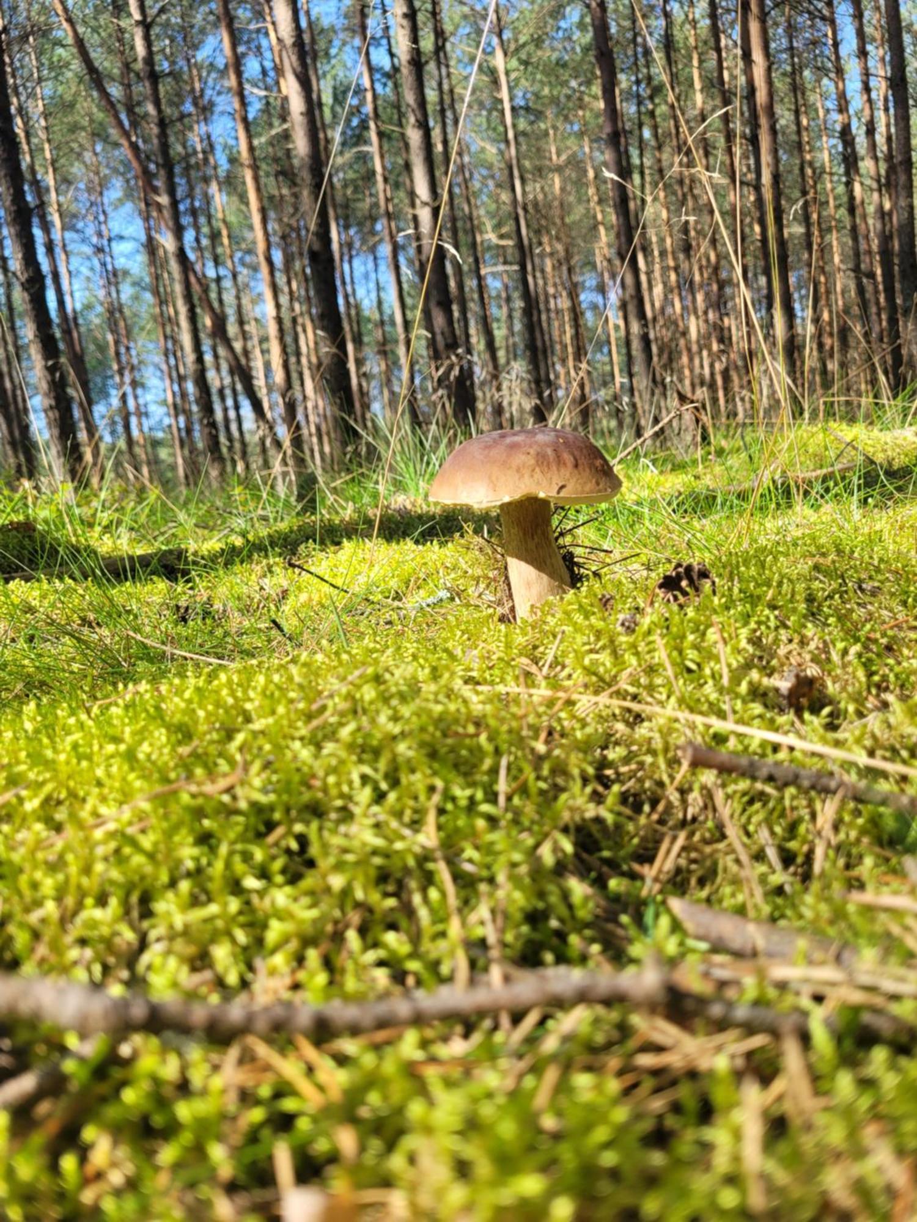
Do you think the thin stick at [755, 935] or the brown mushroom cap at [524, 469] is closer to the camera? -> Closer: the thin stick
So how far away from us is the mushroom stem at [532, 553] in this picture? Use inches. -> Estimated at 20.9 in.
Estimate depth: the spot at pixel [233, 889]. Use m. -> Around 0.293 m.
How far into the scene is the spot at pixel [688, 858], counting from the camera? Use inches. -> Its depth is about 13.2 in.
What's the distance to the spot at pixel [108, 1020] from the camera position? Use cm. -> That's 23.1 cm.
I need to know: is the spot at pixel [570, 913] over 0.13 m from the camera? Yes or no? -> yes
